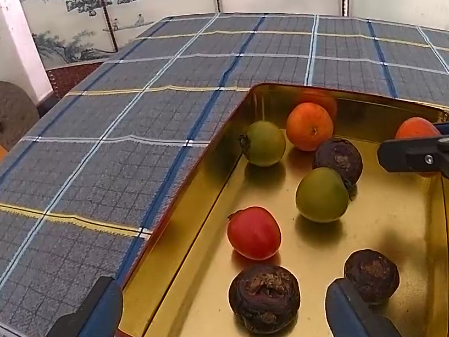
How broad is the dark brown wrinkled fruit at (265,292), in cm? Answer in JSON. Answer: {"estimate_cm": 3.7}
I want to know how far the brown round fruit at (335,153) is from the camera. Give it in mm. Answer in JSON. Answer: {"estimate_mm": 239}
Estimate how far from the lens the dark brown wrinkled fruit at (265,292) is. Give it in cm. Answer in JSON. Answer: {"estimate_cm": 17.0}
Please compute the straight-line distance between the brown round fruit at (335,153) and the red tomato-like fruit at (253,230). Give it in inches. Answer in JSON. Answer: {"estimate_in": 3.6}
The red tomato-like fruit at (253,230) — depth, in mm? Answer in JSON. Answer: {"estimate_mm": 200}
